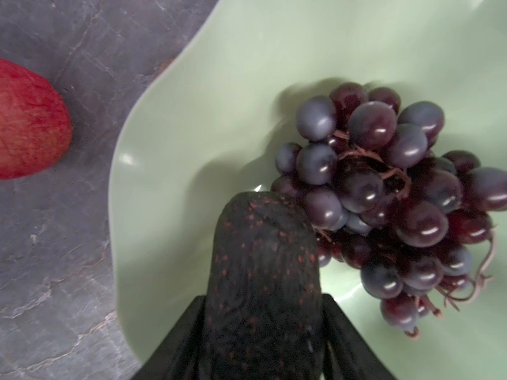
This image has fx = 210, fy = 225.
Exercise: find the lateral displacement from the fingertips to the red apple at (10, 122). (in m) Close to 0.104 meters to the left.
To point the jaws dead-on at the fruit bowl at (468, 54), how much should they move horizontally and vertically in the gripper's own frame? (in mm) It's 93 millimeters to the right and 94 millimeters up.
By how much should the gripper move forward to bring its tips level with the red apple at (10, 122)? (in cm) Roughly 3.3 centimeters ahead of the tips.
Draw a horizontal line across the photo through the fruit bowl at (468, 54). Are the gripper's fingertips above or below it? In the photo, the gripper's fingertips are below the fruit bowl at (468, 54).
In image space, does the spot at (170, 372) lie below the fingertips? Yes.
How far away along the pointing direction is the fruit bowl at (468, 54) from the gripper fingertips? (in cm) 4.4 centimeters more.
